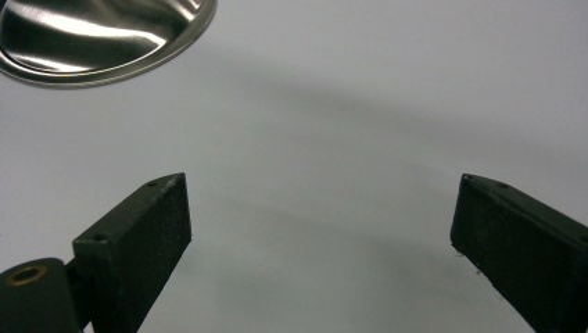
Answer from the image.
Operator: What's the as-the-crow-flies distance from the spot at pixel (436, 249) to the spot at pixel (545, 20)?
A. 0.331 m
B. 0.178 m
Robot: B.
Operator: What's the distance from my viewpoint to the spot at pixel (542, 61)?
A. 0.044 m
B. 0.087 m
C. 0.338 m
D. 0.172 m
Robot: D.
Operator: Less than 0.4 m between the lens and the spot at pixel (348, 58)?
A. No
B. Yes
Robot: B.
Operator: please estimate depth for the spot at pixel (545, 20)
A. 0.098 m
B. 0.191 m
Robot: B.
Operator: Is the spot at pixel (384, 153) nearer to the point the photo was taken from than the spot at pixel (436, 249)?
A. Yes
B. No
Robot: B.
